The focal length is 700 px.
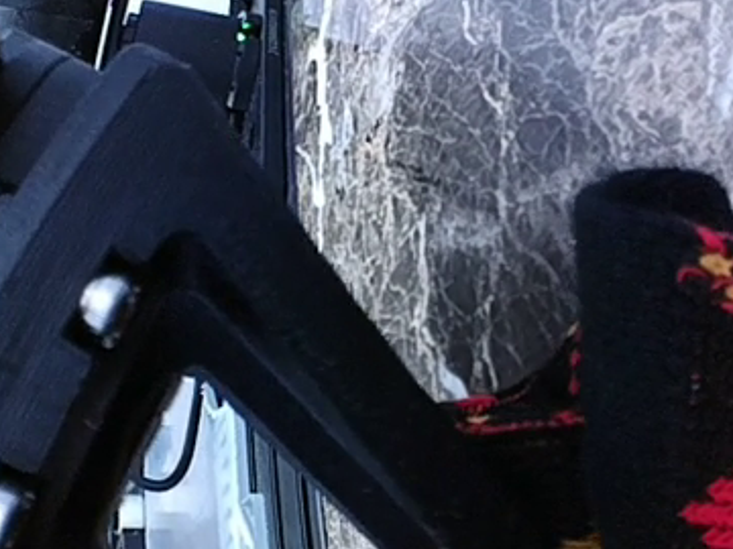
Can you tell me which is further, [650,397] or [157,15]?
[157,15]

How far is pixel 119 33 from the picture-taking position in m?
0.293

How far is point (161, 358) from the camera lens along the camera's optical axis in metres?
0.076

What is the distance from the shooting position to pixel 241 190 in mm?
68

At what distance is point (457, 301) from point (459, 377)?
15 mm

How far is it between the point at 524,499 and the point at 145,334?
48 millimetres

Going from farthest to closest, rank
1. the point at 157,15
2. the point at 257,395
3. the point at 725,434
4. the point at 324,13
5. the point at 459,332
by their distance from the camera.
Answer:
the point at 157,15, the point at 324,13, the point at 459,332, the point at 257,395, the point at 725,434

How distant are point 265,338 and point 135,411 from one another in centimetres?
1.8

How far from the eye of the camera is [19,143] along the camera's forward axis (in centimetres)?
6.5

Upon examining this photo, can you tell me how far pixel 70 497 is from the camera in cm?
6.8

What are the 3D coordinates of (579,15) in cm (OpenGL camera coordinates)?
(3.5, 4.4, -10.8)

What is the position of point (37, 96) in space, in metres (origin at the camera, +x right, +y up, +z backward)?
(-0.035, 0.019, -0.068)

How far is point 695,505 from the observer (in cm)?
5.7

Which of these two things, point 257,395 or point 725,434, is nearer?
point 725,434

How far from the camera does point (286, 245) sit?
0.230ft

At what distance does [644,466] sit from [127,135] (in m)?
0.058

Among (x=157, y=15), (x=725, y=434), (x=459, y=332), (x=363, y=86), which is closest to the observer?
(x=725, y=434)

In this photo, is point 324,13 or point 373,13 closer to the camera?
point 373,13

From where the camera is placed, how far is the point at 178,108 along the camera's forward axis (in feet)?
0.214

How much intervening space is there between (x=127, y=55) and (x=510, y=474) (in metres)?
0.064

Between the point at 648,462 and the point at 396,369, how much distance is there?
0.028 meters

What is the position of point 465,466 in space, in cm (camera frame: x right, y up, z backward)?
(1.1, -2.2, -7.6)

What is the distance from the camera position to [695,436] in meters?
0.057
